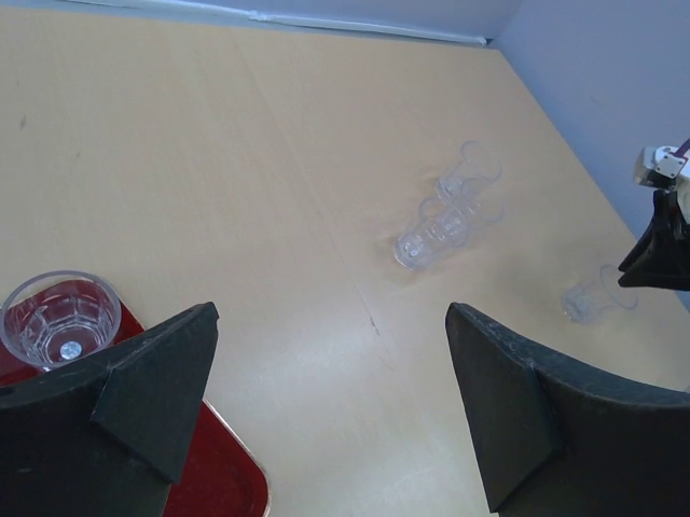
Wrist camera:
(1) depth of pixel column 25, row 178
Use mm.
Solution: Approximately 354 mm.
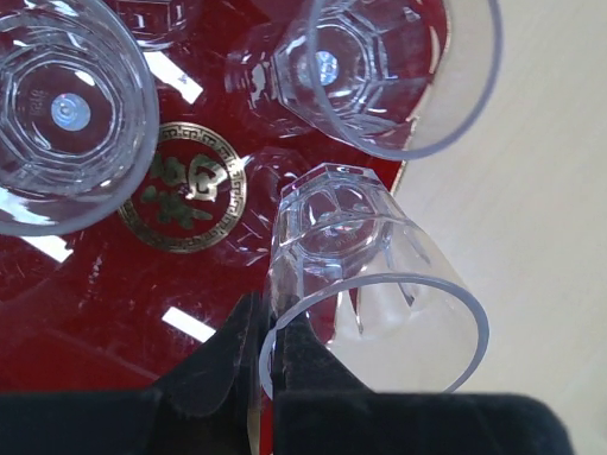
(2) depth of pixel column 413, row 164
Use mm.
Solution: Approximately 230 mm.
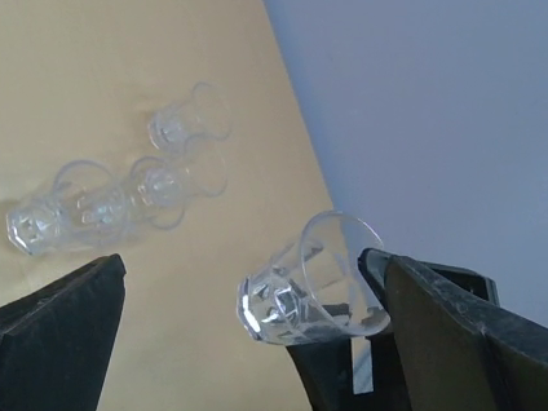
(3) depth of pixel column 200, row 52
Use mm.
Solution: Approximately 660 mm.
